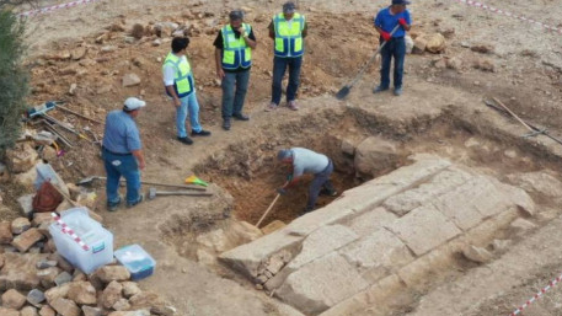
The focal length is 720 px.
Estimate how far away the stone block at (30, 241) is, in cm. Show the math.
Endpoints: (15, 248), (39, 229)
Actual size ≈ 30.3 cm
Apparent size = √((39 - 15)² + (248 - 229)²) = 31 px
Distance = focal length × actual size / apparent size = 720 × 30.3 / 31 = 703.7 cm
